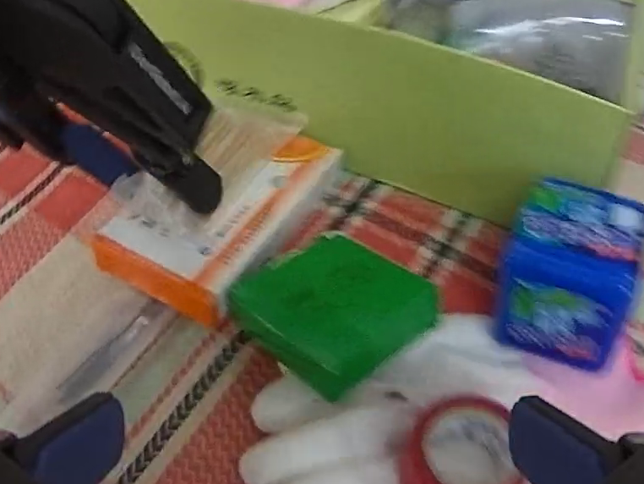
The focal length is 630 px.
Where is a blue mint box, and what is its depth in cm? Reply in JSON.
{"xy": [569, 273], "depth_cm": 21.7}
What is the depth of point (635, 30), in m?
0.285
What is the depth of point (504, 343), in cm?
25.5
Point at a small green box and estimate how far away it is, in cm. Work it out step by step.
Location: (334, 304)
Opposite edges: (270, 354), (391, 260)
Size in pixels = sqrt((391 - 270)^2 + (354 - 260)^2) = 153 px
Actual size: about 6.1 cm
Distance from the camera = focal length * actual size / size in pixels = 630 * 6.1 / 153 = 25.1 cm
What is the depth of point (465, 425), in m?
0.217
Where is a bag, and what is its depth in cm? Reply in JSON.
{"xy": [244, 134], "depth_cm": 30.2}
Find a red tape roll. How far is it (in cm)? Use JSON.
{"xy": [461, 461], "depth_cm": 20.7}
